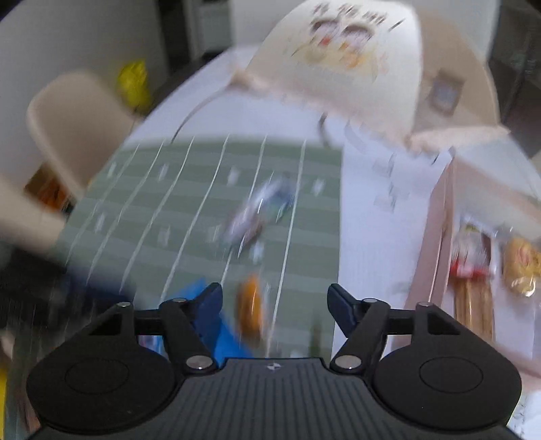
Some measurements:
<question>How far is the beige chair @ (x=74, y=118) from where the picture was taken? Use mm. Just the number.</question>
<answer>592</answer>
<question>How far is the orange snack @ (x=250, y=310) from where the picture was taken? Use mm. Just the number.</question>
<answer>168</answer>
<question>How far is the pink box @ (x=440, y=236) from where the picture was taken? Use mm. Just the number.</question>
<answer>173</answer>
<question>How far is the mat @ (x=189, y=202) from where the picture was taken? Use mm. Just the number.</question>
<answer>256</answer>
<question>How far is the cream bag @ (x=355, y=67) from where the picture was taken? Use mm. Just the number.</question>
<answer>332</answer>
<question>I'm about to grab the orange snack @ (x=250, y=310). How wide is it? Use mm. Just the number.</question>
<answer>20</answer>
